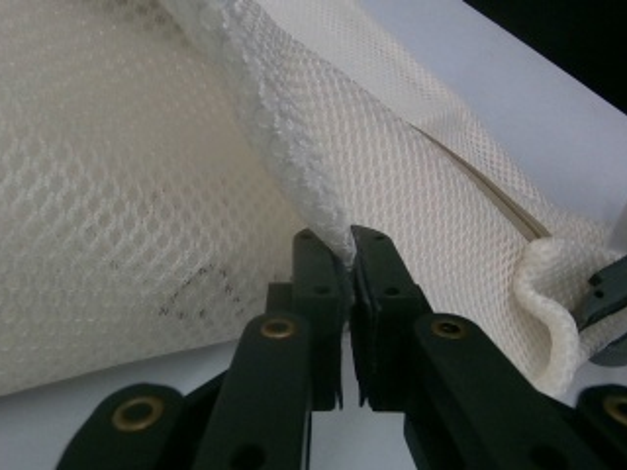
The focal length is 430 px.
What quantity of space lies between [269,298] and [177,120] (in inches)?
1.94

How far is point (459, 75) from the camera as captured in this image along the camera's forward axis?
0.314m

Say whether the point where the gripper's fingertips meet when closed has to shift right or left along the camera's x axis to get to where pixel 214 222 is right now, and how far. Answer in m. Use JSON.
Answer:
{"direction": "left", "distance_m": 0.031}

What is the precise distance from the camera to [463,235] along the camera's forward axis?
17.0cm

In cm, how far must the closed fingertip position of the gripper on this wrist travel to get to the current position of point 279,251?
1.9

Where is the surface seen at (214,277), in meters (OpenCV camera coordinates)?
(-0.025, 0.011, 0.108)

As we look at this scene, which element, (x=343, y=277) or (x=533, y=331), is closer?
(x=343, y=277)

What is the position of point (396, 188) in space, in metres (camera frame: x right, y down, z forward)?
(0.029, -0.016, 0.148)

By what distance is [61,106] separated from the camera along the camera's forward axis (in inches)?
3.44

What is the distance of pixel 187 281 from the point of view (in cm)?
10.3

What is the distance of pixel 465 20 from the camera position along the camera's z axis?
1.253ft

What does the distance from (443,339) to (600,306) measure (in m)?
0.161

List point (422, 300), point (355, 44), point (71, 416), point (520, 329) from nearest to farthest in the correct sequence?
point (422, 300) < point (71, 416) < point (520, 329) < point (355, 44)

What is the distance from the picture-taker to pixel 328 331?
0.079m

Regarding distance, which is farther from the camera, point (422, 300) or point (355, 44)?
point (355, 44)

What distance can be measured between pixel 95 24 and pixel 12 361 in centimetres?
8.4

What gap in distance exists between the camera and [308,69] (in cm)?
13.3

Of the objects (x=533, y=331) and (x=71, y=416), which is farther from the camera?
(x=533, y=331)

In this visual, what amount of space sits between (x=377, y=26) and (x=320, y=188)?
245mm

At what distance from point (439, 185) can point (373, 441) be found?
9.4 centimetres

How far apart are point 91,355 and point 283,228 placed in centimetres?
6.0

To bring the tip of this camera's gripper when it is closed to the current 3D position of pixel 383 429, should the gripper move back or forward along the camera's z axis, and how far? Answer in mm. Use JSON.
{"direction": "forward", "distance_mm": 29}

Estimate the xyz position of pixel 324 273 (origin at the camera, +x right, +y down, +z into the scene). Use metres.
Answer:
(0.002, 0.008, 0.087)

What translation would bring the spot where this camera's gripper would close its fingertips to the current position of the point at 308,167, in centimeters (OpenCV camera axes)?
(-0.7, -2.2, -2.2)

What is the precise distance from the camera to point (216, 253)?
10.8 centimetres

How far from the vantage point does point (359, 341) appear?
8.8 cm

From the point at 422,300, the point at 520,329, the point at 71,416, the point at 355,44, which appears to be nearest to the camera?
the point at 422,300
